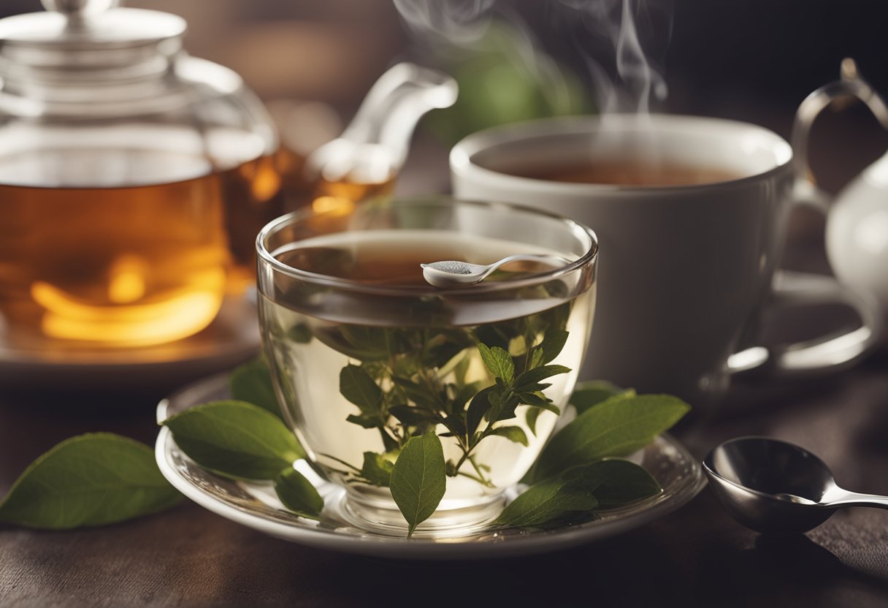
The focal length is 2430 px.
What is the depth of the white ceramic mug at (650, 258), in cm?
71.4
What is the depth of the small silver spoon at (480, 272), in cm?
64.0
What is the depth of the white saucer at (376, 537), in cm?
62.9
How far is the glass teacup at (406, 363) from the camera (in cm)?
63.9
